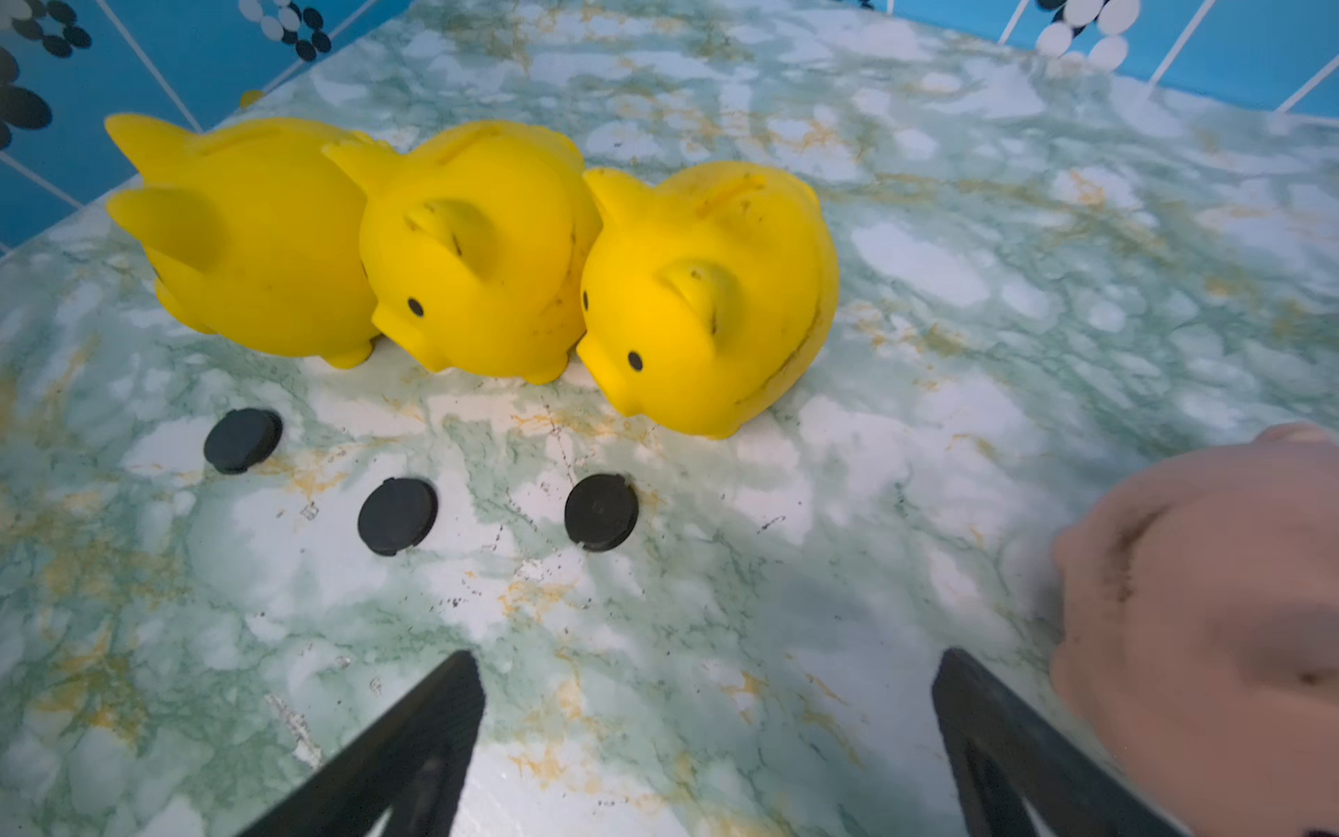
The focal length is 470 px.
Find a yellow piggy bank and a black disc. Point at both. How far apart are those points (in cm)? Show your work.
Yellow piggy bank: pixel (708, 283), depth: about 15.4 cm
Black disc: pixel (602, 501), depth: about 22.6 cm
Offset in the image plane: about 9.4 cm
Depth offset = 22.6 - 15.4 = 7.2 cm
Total distance = sqrt(offset in the image plane^2 + depth offset^2) = sqrt(9.4^2 + 7.2^2) = 11.8 cm
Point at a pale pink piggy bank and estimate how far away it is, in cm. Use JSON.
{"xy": [1197, 655], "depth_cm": 12.4}
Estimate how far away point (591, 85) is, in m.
0.398
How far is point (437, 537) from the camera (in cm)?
22.5
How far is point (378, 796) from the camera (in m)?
0.075
